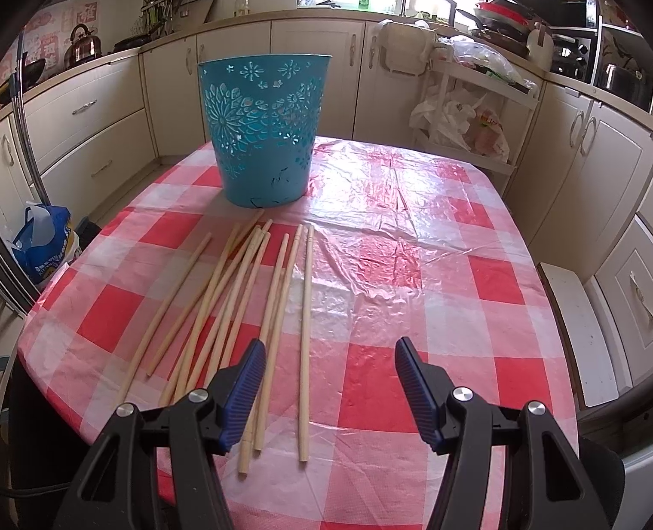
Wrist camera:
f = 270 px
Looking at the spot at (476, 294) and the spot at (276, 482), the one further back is the spot at (476, 294).
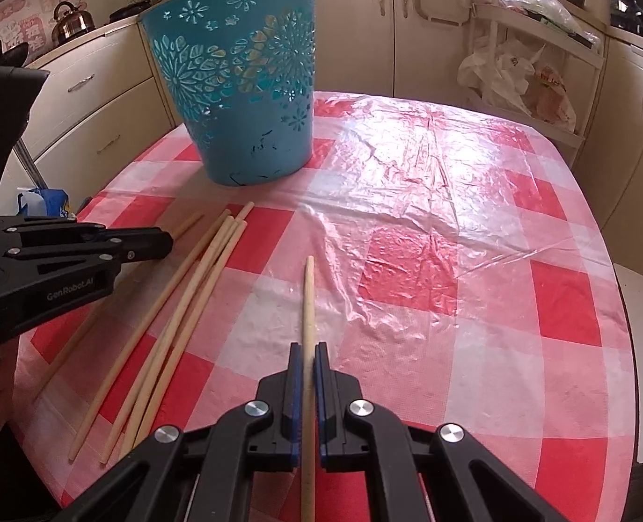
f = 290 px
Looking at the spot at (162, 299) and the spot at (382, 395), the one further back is the spot at (162, 299).
